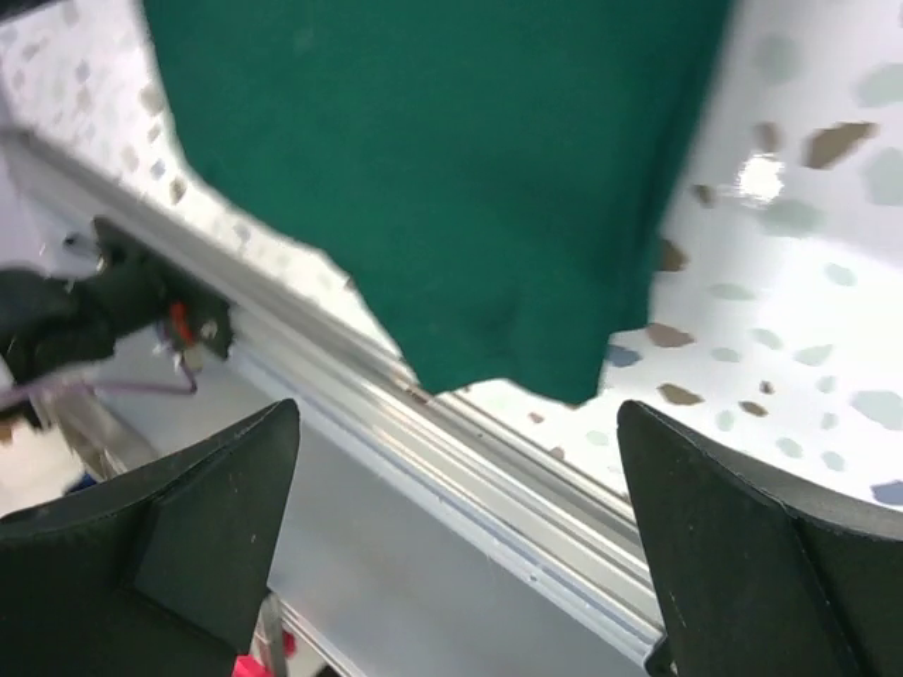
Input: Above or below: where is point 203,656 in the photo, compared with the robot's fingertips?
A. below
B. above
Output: A. below
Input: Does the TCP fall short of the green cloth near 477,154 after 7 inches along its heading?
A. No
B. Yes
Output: A. No
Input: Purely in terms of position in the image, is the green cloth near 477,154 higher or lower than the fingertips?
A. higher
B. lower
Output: A. higher
